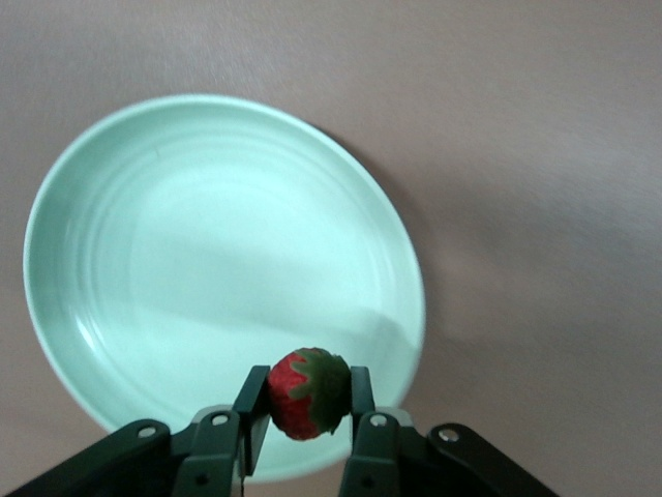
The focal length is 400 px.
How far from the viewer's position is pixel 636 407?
0.215m

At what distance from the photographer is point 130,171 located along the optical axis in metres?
0.197

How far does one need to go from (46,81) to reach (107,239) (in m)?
0.083

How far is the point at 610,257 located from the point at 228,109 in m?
0.193

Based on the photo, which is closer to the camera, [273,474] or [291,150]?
[291,150]

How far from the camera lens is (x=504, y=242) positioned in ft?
0.647

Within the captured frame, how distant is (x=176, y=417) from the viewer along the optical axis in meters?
0.232

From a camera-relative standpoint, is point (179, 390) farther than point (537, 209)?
Yes

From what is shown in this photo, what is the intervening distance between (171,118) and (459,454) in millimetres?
172

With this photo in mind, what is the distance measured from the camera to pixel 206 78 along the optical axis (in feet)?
0.622

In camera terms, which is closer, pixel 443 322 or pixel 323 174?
pixel 323 174

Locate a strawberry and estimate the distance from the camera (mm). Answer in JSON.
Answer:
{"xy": [308, 393], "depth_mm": 138}

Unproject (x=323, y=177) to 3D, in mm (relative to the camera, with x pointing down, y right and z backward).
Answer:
(-35, -5, -187)

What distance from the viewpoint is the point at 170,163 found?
0.196m

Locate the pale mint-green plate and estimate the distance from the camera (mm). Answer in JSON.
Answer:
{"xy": [208, 260], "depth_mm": 211}

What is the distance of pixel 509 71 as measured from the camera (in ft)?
0.578

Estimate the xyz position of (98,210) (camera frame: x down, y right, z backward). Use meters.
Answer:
(-0.021, -0.120, -0.202)

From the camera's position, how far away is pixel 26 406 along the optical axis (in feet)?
0.841
